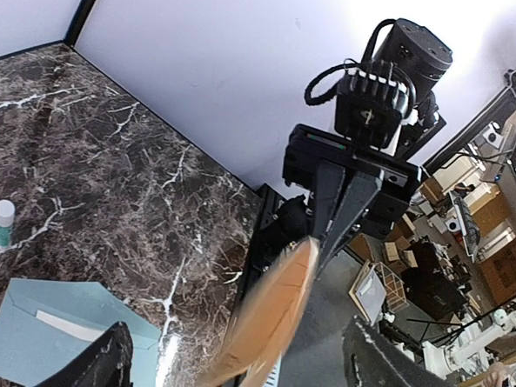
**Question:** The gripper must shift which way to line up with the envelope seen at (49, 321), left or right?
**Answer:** left

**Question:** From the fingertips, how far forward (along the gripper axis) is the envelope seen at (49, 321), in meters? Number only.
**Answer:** 0.133

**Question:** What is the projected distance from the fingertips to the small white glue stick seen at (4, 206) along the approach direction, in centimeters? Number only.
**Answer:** 16.9

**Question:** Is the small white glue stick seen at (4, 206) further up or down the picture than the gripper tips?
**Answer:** up

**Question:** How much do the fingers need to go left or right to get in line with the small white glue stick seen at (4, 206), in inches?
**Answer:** left 10.2

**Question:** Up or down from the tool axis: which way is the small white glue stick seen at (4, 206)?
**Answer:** down

